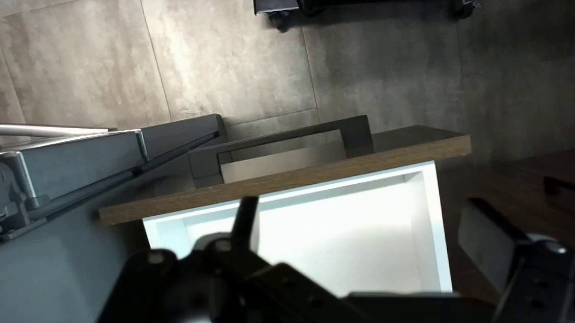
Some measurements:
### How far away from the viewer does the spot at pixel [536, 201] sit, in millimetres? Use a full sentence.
The distance between the lens and the spot at pixel [536, 201] is 771 millimetres.

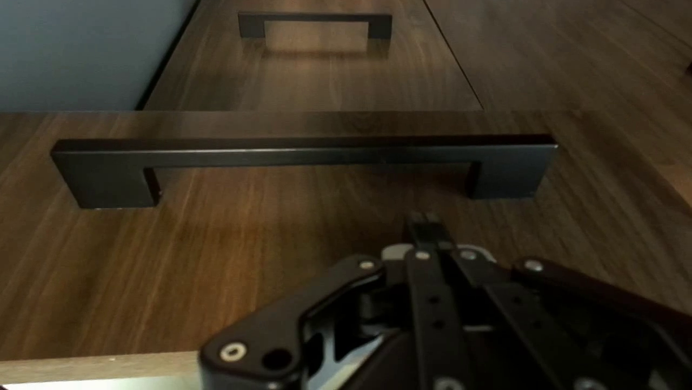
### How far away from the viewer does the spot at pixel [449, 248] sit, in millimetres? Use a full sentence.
The distance between the lens and the spot at pixel [449, 248] is 133 millimetres.

